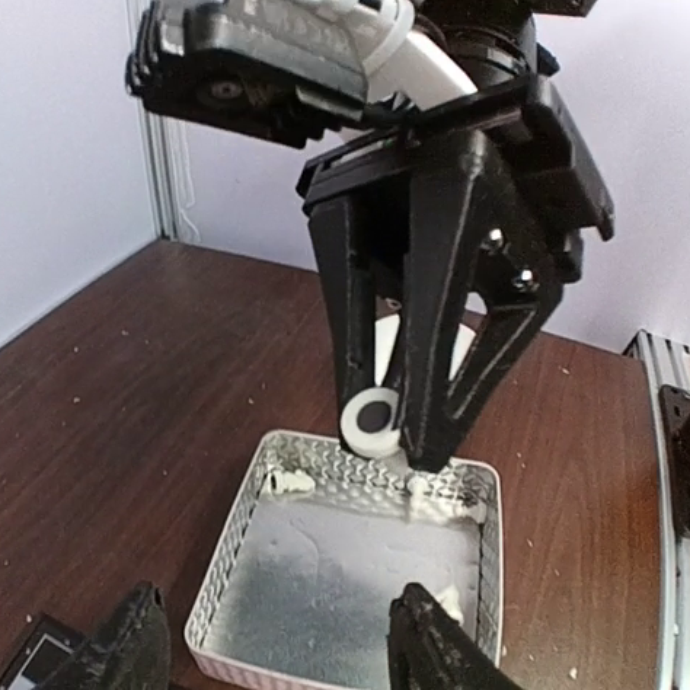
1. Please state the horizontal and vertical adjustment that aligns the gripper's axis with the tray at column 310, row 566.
2.2 cm to the right and 17.2 cm down
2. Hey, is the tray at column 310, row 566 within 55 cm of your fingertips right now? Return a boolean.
True
